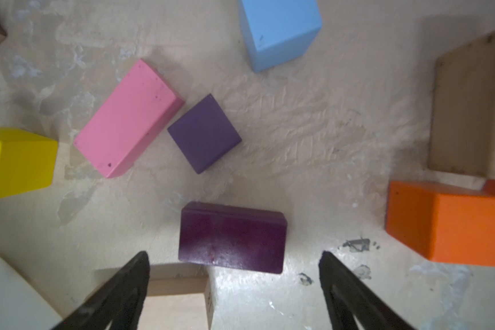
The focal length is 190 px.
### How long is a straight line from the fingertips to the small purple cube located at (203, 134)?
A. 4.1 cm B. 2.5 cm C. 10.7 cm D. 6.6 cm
D.

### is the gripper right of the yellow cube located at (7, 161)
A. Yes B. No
A.

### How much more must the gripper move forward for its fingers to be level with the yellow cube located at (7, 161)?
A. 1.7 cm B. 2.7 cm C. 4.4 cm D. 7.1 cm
B.

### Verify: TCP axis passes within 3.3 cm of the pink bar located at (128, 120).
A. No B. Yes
A.

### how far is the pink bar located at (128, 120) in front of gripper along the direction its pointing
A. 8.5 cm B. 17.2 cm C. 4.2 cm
C.

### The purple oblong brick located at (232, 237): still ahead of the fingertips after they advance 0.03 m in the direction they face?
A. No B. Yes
A.

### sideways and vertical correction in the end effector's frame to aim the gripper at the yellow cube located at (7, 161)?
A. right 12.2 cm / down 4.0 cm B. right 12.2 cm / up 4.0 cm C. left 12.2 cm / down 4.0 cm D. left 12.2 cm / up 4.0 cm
D.

